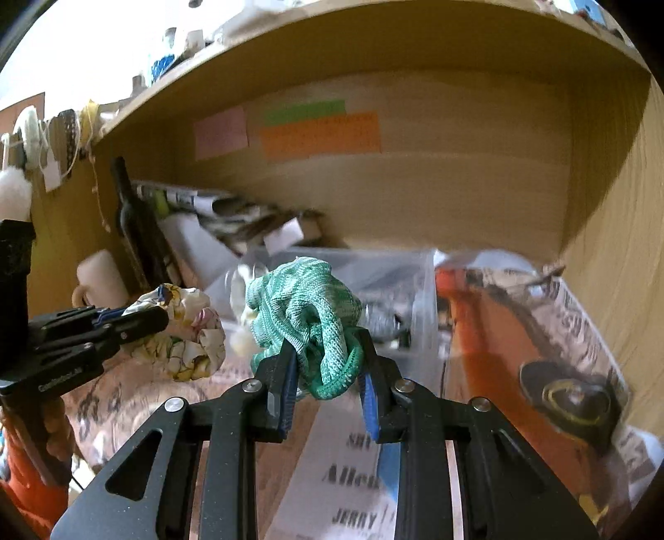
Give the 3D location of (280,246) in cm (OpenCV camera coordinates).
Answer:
(-7.3, -4.6, 40.6)

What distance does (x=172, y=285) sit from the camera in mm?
171

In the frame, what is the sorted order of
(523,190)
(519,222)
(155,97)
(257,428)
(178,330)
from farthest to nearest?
(519,222), (523,190), (155,97), (178,330), (257,428)

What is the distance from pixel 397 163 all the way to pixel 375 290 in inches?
7.66

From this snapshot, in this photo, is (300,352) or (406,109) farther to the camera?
(406,109)

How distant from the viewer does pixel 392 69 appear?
26.5 cm

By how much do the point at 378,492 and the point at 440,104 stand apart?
1.456ft

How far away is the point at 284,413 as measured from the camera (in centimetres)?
7.1

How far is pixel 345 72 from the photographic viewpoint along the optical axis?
0.937 ft

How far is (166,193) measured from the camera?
0.365 meters

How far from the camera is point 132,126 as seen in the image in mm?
282

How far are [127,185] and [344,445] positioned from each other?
0.451 m

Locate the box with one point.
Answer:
(420,316)

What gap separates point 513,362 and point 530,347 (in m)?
0.041

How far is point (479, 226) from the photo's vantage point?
345 millimetres

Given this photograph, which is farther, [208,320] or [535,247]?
[535,247]

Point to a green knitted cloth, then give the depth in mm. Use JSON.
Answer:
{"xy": [303, 306], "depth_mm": 112}

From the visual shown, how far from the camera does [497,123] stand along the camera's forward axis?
25.3 cm

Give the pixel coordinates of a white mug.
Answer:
[99,278]

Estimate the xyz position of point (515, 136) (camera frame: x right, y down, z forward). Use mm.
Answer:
(272, -199, 249)
